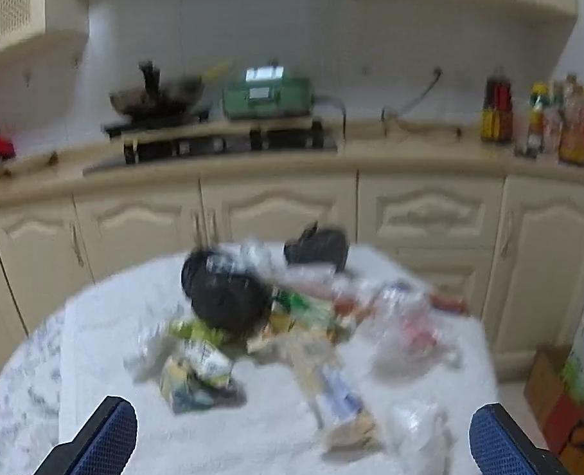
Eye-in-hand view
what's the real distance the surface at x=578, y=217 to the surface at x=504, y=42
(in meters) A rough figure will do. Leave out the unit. 0.78
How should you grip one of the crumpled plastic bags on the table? Pinch a raised fold gently.
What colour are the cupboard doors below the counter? Cream.
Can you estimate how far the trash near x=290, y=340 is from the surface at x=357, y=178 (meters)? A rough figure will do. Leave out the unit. 0.67
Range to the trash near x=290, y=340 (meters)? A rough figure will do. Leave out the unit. 0.37
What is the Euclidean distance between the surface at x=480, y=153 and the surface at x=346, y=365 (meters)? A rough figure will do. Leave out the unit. 0.90
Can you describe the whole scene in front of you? A kitchen table with a pale top is scattered with crumpled bags and wrappers. Behind it, a long counter with cupboards underneath holds a stove with a pan and a pot on it. Several bottles stand at the right end of the counter.
